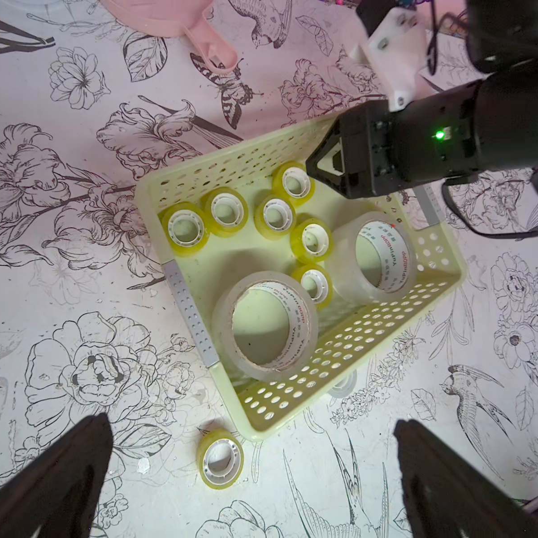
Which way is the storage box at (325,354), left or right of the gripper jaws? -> Right.
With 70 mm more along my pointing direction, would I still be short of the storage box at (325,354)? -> Yep.
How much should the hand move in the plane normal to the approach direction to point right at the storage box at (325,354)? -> 72 mm right, then 122 mm down.
